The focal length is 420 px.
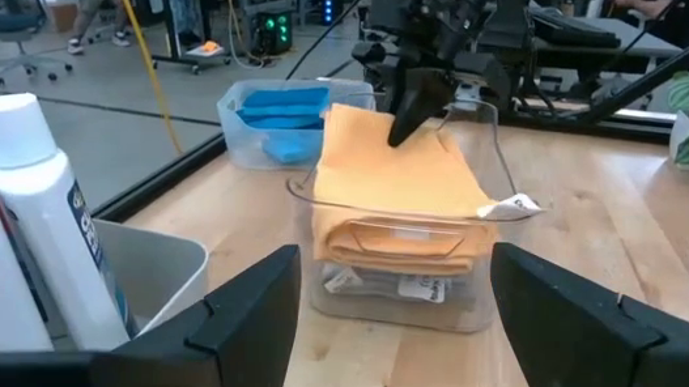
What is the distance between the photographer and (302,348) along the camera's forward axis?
11.88 inches

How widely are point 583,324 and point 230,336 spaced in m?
0.057

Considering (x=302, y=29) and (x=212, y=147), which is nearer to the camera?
(x=212, y=147)

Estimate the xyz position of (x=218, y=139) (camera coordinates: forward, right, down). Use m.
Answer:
(0.587, -0.173, -0.075)

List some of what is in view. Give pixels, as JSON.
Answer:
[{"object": "orange cloth", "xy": [398, 173]}, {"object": "white tag", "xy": [511, 207]}]

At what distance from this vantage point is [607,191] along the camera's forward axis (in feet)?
1.652

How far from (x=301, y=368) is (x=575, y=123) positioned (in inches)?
23.59

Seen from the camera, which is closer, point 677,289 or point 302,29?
point 677,289

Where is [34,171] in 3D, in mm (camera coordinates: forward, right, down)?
(197, -143, -10)

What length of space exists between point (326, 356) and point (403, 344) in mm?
56

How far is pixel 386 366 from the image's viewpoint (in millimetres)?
289

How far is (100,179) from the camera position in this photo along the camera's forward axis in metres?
2.310

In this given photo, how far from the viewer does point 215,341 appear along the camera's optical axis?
0.200ft

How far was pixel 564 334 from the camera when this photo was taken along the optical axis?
7.5cm

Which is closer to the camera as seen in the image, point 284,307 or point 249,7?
point 284,307

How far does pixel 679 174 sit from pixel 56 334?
2.225ft

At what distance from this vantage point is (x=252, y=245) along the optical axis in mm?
407

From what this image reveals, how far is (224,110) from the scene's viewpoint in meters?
0.554
